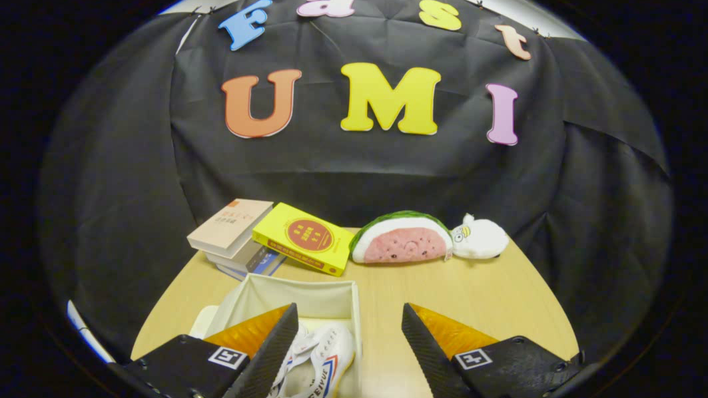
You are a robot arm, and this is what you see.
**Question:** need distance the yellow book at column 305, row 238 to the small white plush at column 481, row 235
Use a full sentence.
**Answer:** As the crow flies, the yellow book at column 305, row 238 to the small white plush at column 481, row 235 is 0.520 meters.

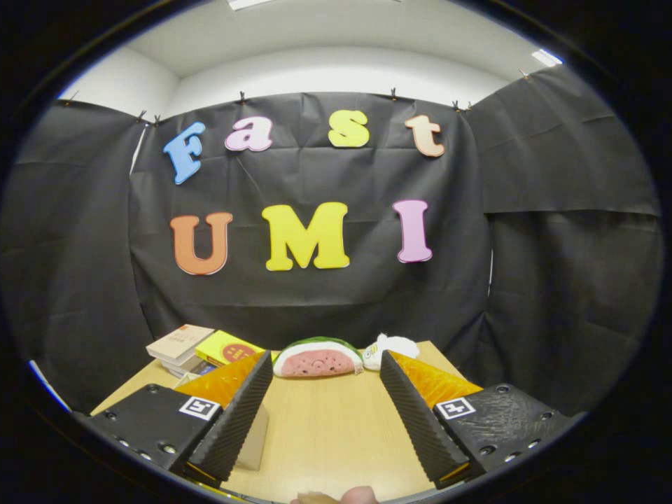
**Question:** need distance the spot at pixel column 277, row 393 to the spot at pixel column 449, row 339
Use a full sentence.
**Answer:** As the crow flies, the spot at pixel column 277, row 393 to the spot at pixel column 449, row 339 is 0.898 meters.

